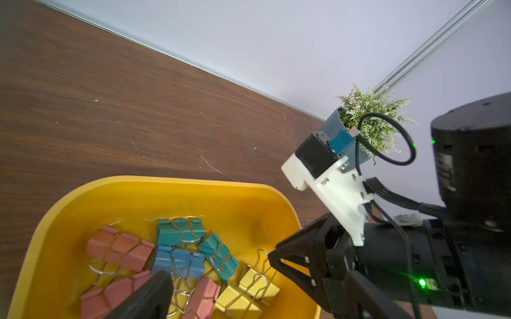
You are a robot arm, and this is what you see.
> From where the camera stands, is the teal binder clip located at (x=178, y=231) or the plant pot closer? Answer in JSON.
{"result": "plant pot"}
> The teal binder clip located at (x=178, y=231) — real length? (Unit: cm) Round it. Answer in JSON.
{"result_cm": 5}
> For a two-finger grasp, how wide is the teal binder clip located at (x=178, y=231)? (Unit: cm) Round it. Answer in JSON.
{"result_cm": 3}
